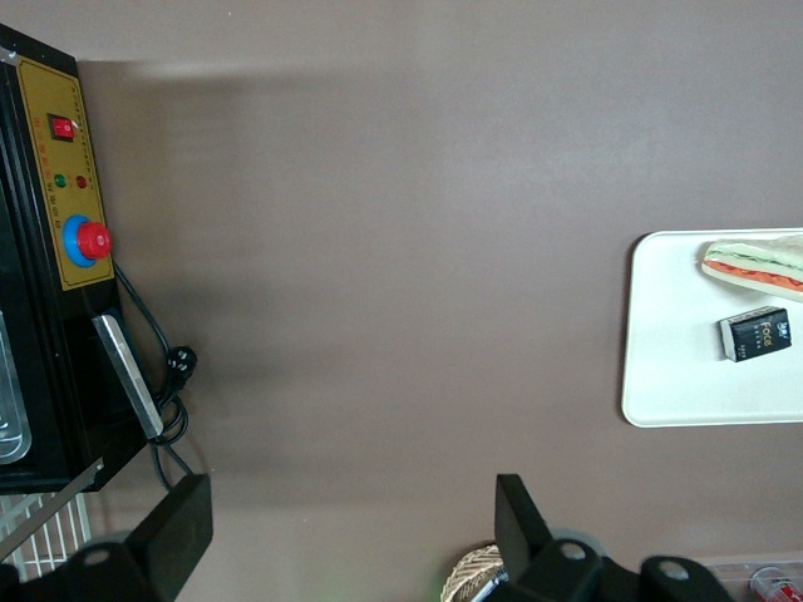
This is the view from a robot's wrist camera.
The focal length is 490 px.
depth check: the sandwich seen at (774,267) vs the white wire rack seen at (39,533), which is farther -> The white wire rack.
